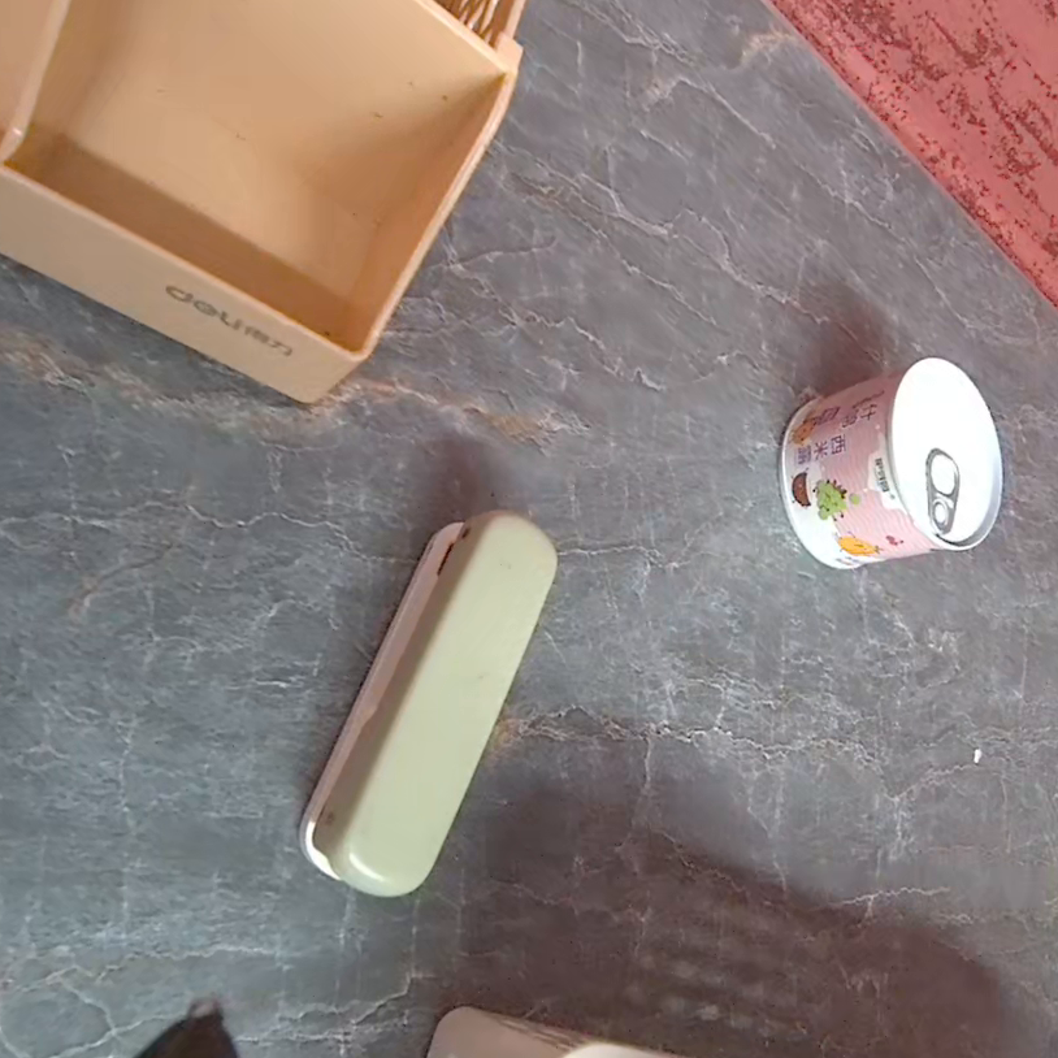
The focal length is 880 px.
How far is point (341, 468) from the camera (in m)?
0.270
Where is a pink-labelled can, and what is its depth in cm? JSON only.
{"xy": [888, 452], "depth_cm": 34.3}
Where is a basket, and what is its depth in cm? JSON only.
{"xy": [160, 57], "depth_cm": 23.3}
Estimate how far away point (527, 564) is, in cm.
25.7
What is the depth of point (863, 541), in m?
0.370
